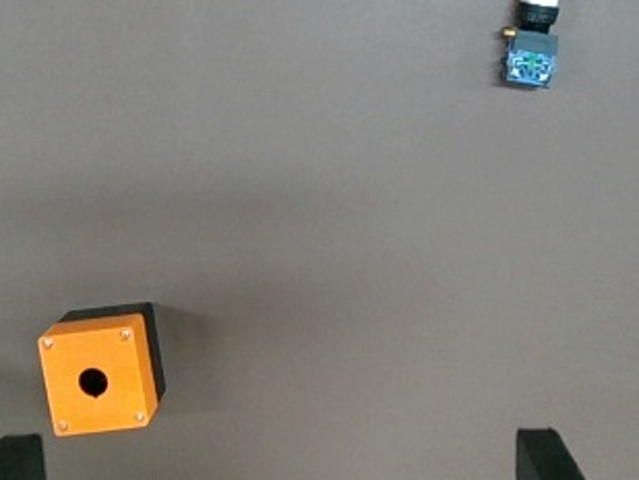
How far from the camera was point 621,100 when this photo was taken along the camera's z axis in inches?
24.02

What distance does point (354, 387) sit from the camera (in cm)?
67.1

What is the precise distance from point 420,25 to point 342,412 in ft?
1.048

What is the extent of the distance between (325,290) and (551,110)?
0.748ft

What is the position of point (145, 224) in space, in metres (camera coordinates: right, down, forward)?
(-0.139, -0.013, 0.645)

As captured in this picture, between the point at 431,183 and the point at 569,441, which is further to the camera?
the point at 569,441

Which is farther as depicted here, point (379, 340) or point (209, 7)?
point (379, 340)

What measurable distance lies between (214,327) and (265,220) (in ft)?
0.324

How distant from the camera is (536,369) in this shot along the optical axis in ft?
2.172

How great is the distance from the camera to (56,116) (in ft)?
2.062

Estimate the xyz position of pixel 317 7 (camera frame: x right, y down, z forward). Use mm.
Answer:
(-2, -179, 602)

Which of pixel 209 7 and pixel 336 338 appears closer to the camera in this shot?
pixel 209 7

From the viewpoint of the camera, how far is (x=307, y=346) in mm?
664

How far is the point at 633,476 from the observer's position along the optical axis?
681 millimetres

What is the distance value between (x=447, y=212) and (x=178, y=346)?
0.244 meters

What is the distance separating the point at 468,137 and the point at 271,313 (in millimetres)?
211

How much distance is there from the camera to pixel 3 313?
2.182 feet

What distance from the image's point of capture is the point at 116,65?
61.8cm

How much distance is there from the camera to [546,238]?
63.7 cm

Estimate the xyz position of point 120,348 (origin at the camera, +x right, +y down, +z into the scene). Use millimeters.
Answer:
(-146, 79, 603)

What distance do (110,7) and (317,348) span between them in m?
0.317
